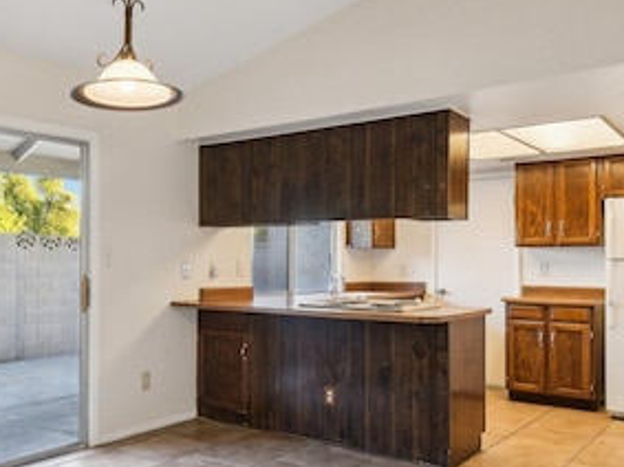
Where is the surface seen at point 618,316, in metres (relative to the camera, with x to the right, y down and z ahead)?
(2.39, 0.66, 5.39)

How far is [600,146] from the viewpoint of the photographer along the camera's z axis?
17.8ft

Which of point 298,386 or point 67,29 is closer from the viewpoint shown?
point 67,29

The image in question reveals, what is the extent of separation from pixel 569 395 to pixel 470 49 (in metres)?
3.42

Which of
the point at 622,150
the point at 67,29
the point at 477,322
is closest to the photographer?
the point at 67,29

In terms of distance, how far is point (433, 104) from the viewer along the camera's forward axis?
390 centimetres

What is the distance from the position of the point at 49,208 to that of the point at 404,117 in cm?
237

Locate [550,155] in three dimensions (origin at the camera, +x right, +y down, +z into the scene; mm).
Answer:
(2006, -666, 5794)

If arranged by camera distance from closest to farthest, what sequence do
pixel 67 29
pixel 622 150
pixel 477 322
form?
pixel 67 29, pixel 477 322, pixel 622 150

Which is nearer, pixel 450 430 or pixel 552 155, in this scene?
pixel 450 430

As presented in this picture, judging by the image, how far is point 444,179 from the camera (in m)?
3.99

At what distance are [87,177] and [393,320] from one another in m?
2.25

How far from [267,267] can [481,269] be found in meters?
2.18

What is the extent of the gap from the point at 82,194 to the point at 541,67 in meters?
2.90

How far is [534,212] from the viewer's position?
6070mm

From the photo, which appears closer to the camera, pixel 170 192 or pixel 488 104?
pixel 488 104

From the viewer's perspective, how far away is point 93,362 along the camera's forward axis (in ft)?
13.9

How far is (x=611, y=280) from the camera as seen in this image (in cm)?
539

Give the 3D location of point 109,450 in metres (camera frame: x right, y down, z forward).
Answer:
(-1.37, 1.46, 4.12)

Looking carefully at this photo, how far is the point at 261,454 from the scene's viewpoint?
4129 mm

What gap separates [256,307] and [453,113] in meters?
1.93

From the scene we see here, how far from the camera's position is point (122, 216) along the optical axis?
4.46 metres

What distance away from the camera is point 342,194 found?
4.39 metres
